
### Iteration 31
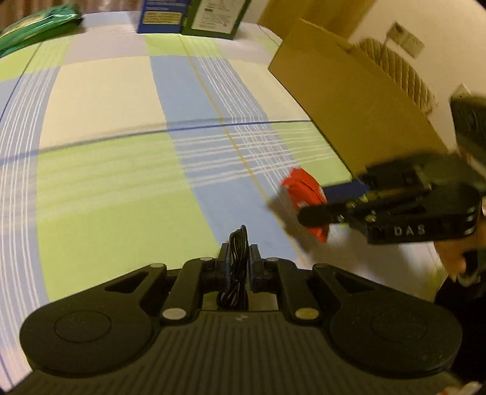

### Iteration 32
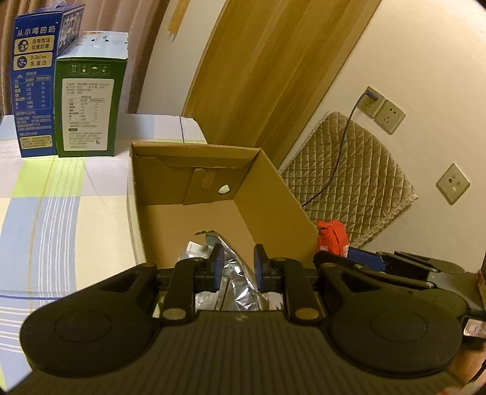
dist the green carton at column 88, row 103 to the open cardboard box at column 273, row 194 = 35.2 centimetres
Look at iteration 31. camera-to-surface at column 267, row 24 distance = 60.0 centimetres
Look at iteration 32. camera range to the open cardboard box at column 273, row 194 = 35.8 centimetres
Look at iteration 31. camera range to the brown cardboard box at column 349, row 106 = 29.1 centimetres
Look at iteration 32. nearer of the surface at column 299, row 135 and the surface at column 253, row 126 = the surface at column 253, row 126
